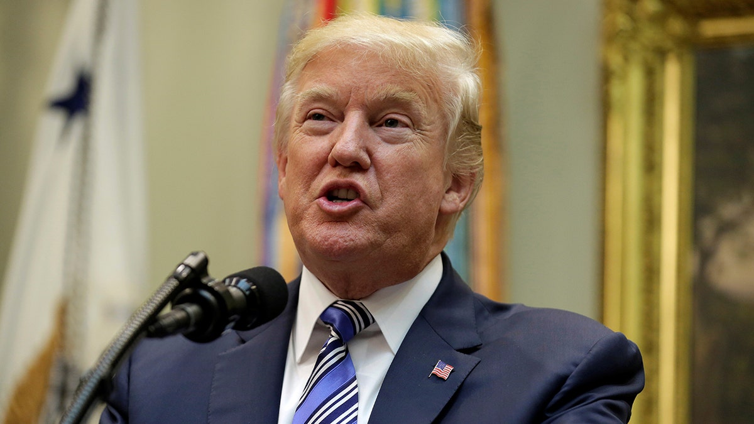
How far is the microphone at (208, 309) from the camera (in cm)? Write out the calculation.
Opposite edges: (146, 329), (287, 287)
True size across the line of sight ~ 24.7 cm
Size in the image = sqrt((287 - 146)**2 + (329 - 287)**2) = 147 px
Focal length ~ 1590 px
Distance from the camera = focal length * true size / size in the image = 1590 * 24.7 / 147 = 267.2 cm
